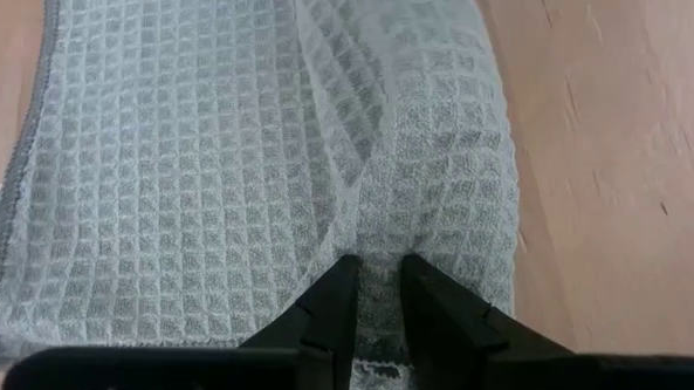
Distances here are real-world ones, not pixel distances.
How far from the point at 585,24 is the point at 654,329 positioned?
9.5 cm

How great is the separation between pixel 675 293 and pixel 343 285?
9.3 centimetres

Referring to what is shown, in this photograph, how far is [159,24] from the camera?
137 mm

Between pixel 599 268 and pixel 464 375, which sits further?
pixel 599 268

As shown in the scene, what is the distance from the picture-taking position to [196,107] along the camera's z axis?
0.418 feet

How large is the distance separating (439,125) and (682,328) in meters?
0.08

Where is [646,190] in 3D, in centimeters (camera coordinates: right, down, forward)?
(8.7, -0.1, 11.0)

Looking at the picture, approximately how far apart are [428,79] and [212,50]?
7.8cm

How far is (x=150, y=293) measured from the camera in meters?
0.11

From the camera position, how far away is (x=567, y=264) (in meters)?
0.11

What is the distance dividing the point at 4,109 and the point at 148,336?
105 millimetres

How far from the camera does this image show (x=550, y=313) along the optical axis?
0.10 metres

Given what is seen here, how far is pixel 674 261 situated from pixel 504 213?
5.1cm

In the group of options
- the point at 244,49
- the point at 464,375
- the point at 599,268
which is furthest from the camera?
the point at 244,49

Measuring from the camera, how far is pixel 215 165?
0.12m

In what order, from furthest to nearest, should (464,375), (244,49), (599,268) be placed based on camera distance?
(244,49) > (599,268) > (464,375)

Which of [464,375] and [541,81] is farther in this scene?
[541,81]

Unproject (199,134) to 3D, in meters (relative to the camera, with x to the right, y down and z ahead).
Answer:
(-0.049, -0.020, 0.125)

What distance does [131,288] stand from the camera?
11.4cm

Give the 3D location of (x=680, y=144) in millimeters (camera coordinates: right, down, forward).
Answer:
(98, -15, 112)

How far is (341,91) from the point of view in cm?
11.6

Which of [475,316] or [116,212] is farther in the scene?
[116,212]

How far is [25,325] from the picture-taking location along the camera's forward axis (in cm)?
11.3
